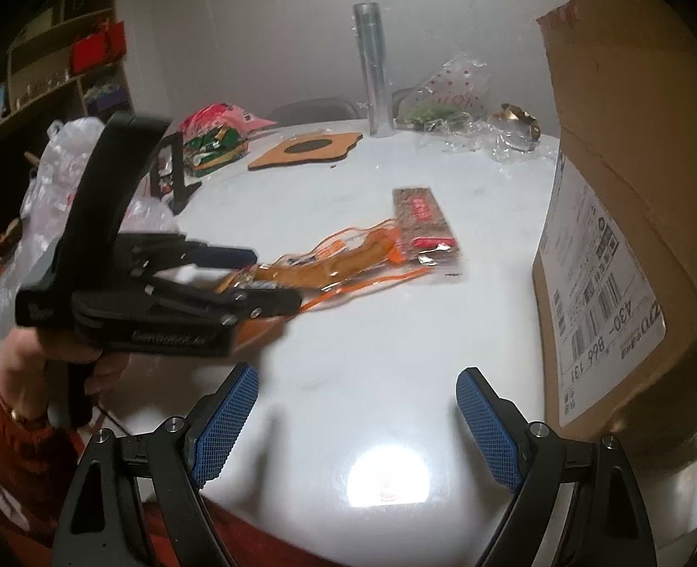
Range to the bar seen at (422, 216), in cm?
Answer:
Approx. 22.0 centimeters.
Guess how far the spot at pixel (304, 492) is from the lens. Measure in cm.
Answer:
Approx. 10.2 centimeters.
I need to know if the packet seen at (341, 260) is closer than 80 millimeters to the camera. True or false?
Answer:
False.
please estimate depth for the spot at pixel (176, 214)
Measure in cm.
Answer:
Approx. 36.7 centimeters.
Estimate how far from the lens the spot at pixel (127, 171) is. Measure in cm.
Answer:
Approx. 8.2 centimeters.
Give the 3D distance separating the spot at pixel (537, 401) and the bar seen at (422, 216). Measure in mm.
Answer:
Approx. 160 millimeters.
